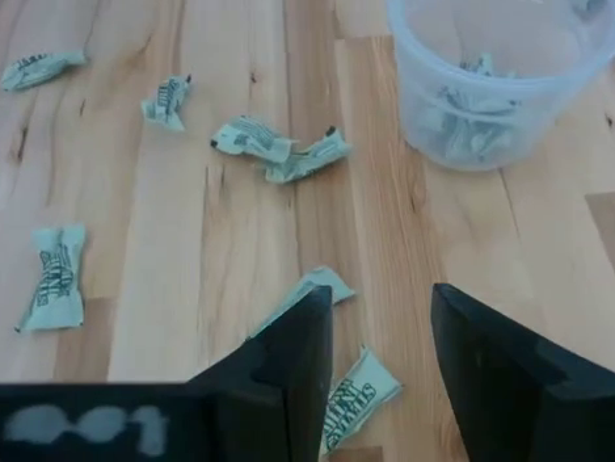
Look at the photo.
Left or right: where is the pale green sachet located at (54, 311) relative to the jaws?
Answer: left
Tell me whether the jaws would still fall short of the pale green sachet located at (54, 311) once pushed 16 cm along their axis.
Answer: no
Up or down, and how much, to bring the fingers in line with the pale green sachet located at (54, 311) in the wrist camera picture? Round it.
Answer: down 6 cm
